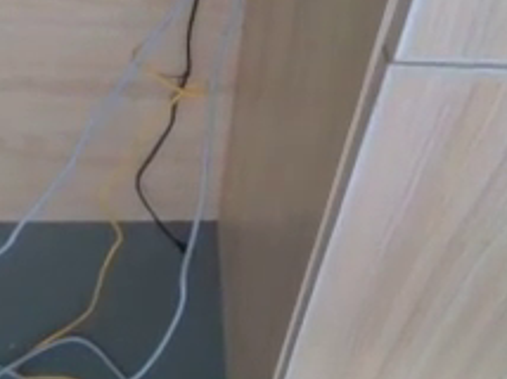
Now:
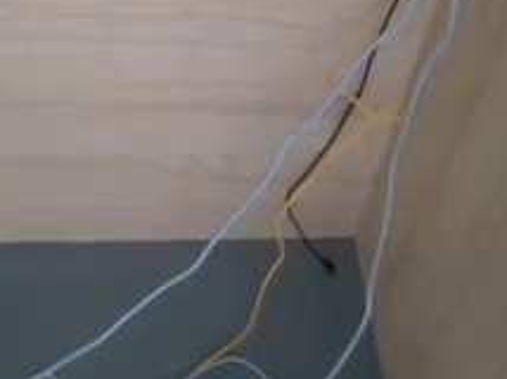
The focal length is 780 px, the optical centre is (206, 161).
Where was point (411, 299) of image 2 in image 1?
[231, 279]
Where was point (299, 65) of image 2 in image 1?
[116, 42]
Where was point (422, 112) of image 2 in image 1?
[235, 89]
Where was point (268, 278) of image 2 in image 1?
[109, 259]
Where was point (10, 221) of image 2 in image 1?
out of view
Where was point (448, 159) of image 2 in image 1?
[243, 136]
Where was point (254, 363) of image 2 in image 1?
[94, 343]
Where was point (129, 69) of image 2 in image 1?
out of view
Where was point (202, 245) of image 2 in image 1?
[58, 225]
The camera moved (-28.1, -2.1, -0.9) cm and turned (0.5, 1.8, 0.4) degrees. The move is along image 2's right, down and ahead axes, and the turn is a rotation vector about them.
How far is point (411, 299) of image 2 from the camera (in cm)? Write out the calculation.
Match in image 1: (231, 279)
Lens distortion: small
Corrected for the turn = (231, 279) rotated by (-0.5, -1.8, -0.4) degrees = (207, 286)
Disparity in x = 207 - 411 = -204 px
Pixels from centre = 207 - 206 = 1 px
Depth = (focal length * move right - pixels from centre * move ahead) / disparity = (780 * (-28.1) - 1 * (-0.9)) / (-204) = (-21918 - (-0.9)) / (-204) = -21917.1 / (-204) = 107.4 cm
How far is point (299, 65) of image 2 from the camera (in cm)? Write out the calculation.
Match in image 1: (116, 42)
Lens distortion: small
Corrected for the turn = (116, 42) rotated by (-0.5, -1.8, -0.4) degrees = (90, 49)
Disparity in x = 90 - 299 = -209 px
Pixels from centre = 90 - 206 = -116 px
Depth = (focal length * move right - pixels from centre * move ahead) / disparity = (780 * (-28.1) - (-116) * (-0.9)) / (-209) = (-21918 - 104.4) / (-209) = -22022.4 / (-209) = 105.4 cm
